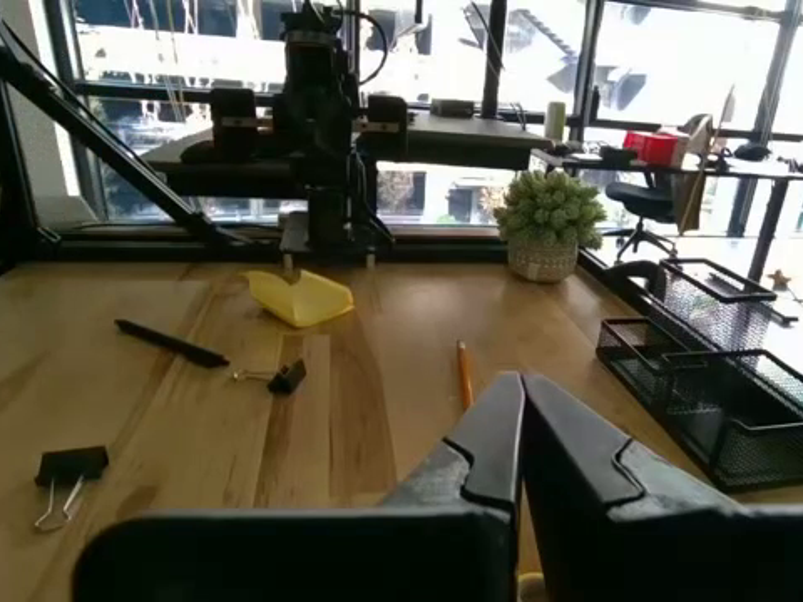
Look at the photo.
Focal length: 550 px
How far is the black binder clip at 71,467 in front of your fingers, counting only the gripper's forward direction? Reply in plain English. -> Around 6.8 in forward.
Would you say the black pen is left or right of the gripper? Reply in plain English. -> Going by the photo, left.
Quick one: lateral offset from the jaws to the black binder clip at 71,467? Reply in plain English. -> Close to 10.0 in to the left.
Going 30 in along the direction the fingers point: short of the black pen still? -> no
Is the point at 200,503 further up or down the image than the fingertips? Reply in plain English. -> In the image, the point at 200,503 appears further down.
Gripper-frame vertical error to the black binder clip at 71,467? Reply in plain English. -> Go 6.0 in down.
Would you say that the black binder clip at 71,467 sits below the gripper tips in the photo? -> Yes.
